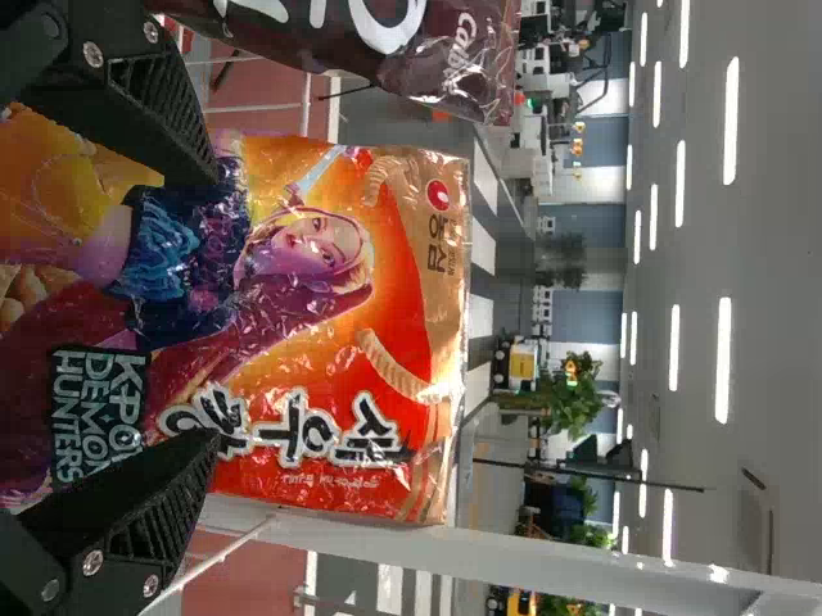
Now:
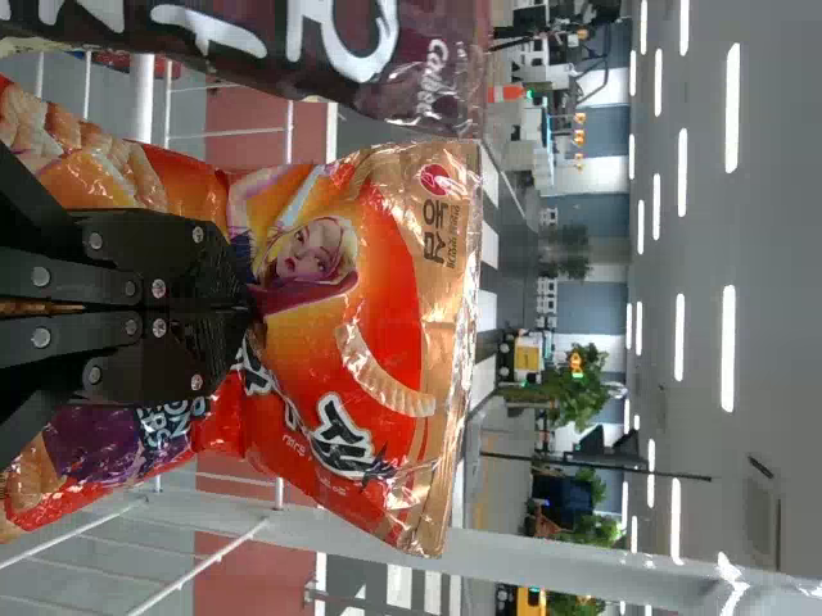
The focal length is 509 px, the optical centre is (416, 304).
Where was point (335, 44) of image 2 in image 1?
[362, 11]
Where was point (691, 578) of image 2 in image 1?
[731, 587]
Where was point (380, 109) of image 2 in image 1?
[405, 85]
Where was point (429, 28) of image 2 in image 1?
[458, 1]
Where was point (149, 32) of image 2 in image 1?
out of view
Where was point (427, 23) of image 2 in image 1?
out of view
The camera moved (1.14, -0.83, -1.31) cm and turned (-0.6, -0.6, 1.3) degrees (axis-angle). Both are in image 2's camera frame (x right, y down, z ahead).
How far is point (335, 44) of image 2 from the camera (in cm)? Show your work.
In image 1: (362, 11)
Lens distortion: small
With the camera's turn undone = (362, 11) rotated by (0.6, 0.6, -1.3) degrees = (360, 5)
Shift in y = 5 - 44 = -39 px
Pixels from centre = 5 - 304 = -299 px
Depth = (focal length * move down - pixels from centre * move ahead) / shift = (509 * (-0.83) - (-299) * (-1.31)) / (-39) = (-422.47 - 391.69) / (-39) = -814.16 / (-39) = 20.9 cm
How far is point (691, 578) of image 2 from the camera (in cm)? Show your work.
In image 1: (731, 587)
Lens distortion: small
With the camera's turn undone = (731, 587) rotated by (0.6, 0.6, -1.3) degrees = (743, 575)
Shift in x = 743 - 691 = 52 px
Pixels from centre = 743 - 416 = 327 px
Depth = (focal length * move right - pixels from centre * move ahead) / shift = (509 * 1.14 - 327 * (-1.31)) / 52 = (580.26 - (-428.37)) / 52 = 1008.63 / 52 = 19.4 cm
